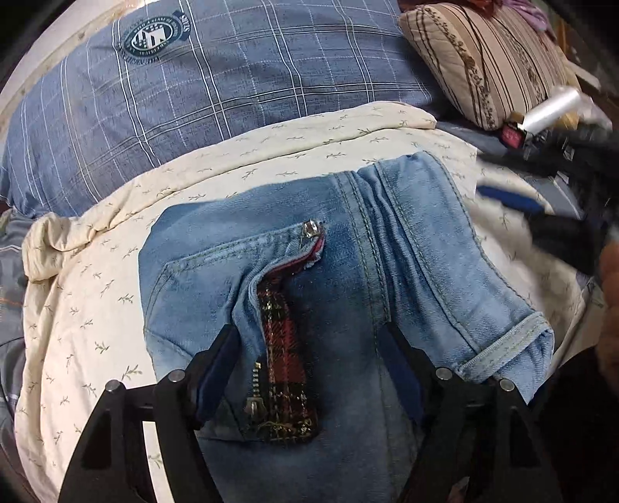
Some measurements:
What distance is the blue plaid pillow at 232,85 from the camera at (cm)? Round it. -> 32 cm
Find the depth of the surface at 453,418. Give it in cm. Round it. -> 5 cm
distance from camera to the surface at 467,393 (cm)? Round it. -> 6 cm
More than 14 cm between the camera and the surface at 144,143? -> Yep
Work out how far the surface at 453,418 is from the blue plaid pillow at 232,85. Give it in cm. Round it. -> 49 cm
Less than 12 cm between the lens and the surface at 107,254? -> Nope
